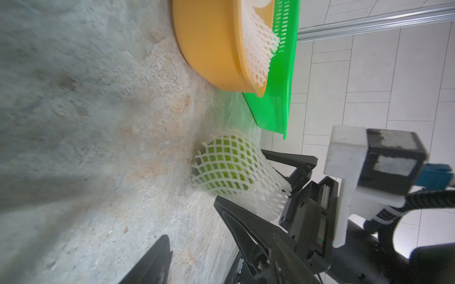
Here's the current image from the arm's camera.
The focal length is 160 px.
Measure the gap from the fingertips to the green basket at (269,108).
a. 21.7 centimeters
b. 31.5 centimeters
b.
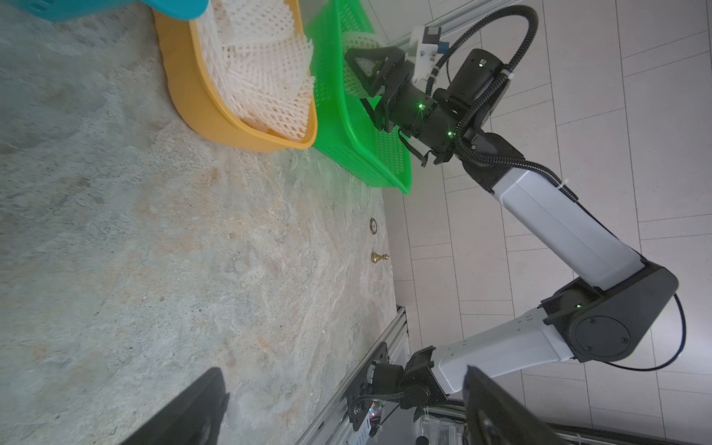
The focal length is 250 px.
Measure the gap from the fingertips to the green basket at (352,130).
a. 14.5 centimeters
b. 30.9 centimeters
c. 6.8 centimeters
b.
